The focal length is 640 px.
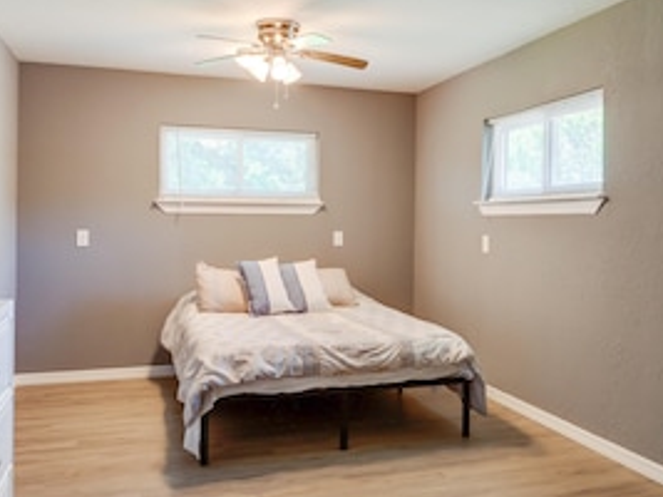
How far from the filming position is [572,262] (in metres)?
3.52

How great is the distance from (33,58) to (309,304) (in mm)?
2605

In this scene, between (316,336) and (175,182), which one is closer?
(316,336)

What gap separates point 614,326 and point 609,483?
30.1 inches

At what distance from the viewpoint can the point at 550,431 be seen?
12.0ft

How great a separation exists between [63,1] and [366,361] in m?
2.45

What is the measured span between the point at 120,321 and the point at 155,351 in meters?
0.35

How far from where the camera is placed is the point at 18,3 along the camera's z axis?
347 cm

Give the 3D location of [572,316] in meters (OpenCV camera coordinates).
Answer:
(1.38, 0.38, 3.52)

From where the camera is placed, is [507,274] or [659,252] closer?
[659,252]

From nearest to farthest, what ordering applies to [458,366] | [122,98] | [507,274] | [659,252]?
[659,252] < [458,366] < [507,274] < [122,98]

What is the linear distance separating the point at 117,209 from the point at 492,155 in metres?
2.83

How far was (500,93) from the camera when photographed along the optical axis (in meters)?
4.25

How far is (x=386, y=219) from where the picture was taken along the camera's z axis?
5.51 metres

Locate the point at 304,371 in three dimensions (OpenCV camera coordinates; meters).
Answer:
(-0.12, 0.63, 3.35)

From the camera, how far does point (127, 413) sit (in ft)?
13.5

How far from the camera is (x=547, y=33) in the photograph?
3723mm

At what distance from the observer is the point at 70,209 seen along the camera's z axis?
490 centimetres

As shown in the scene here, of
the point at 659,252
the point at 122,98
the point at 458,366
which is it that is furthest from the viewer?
the point at 122,98

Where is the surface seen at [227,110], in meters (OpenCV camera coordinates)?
(-0.80, -1.10, 5.13)

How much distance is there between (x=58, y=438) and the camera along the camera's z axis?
3.64 meters

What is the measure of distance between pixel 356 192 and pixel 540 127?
72.7 inches
